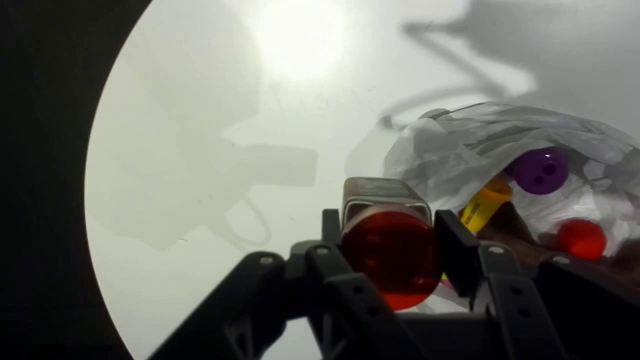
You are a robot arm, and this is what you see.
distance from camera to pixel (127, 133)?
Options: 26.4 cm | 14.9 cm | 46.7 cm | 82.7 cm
46.7 cm
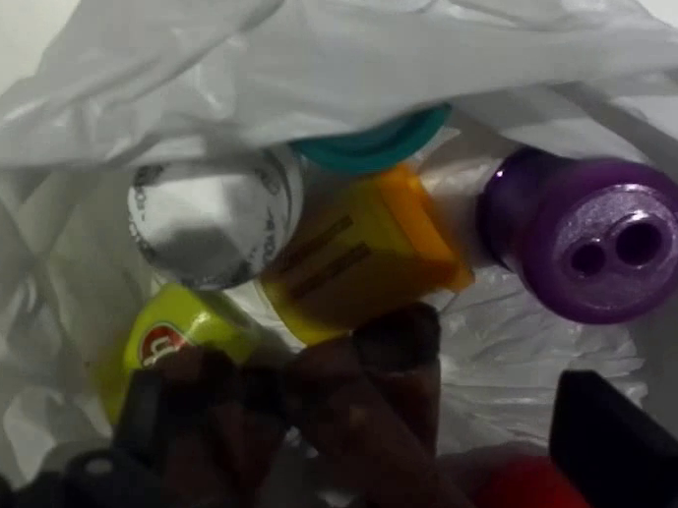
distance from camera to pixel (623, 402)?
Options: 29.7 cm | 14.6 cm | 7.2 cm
14.6 cm
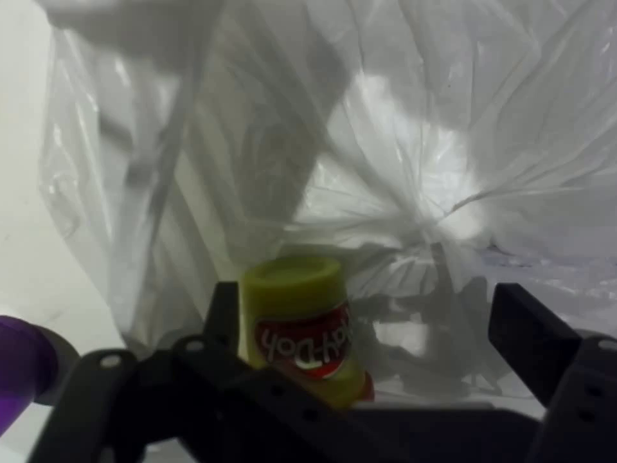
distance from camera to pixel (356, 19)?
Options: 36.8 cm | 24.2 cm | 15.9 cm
15.9 cm
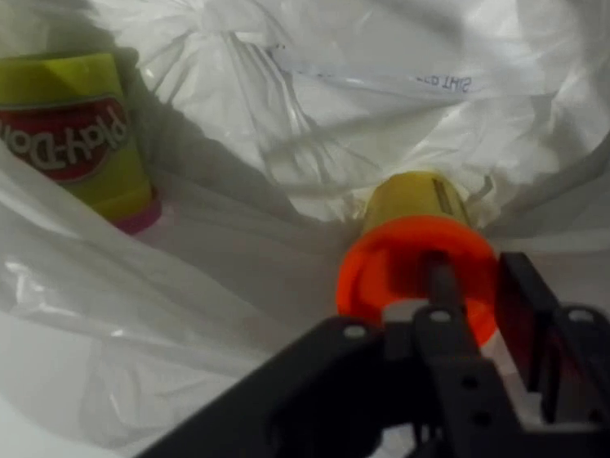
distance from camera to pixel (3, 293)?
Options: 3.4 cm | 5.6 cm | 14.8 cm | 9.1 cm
14.8 cm
